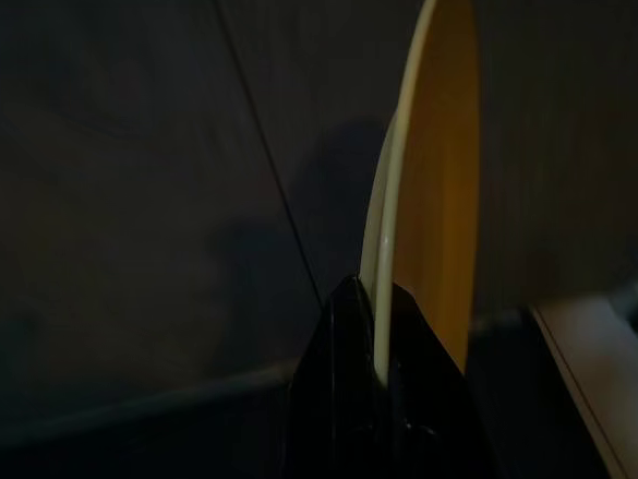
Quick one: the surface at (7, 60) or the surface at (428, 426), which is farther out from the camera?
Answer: the surface at (7, 60)
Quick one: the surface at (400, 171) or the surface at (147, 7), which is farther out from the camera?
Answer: the surface at (147, 7)
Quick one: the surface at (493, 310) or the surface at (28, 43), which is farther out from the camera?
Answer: the surface at (493, 310)
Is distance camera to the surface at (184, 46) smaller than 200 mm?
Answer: no
